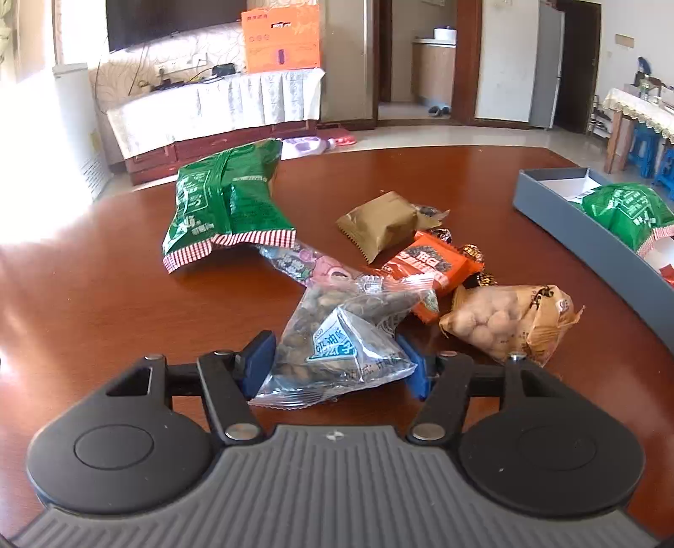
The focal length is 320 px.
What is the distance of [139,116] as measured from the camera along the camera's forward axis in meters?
1.335

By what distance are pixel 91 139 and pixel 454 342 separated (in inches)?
86.10

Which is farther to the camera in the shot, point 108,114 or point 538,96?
point 538,96

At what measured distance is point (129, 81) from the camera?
148.7cm

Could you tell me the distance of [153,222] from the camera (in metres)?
0.293

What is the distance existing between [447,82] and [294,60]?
1.902 meters

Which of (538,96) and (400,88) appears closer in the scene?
(538,96)

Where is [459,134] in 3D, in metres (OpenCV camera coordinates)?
(1.004, -0.994, 2.155)

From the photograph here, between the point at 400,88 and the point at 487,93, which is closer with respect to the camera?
the point at 487,93

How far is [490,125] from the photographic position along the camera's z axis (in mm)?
2452

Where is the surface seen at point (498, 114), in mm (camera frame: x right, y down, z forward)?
(1584, -1387, 2397)

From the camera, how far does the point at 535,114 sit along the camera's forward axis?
2462 millimetres

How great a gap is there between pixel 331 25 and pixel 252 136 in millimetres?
994

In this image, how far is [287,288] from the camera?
0.211m

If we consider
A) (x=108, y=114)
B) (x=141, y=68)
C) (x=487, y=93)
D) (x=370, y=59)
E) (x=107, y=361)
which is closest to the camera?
(x=107, y=361)

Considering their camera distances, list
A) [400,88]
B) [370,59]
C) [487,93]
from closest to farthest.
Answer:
[370,59], [487,93], [400,88]

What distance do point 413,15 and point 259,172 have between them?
147.55 inches

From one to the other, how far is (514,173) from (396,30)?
3.453m

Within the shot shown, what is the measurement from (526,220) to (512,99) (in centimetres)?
296.6

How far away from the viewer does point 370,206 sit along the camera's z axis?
0.826 ft

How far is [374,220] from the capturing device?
0.240m

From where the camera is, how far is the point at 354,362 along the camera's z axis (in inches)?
4.37

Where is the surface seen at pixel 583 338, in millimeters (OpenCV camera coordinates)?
(177, 55, 158)
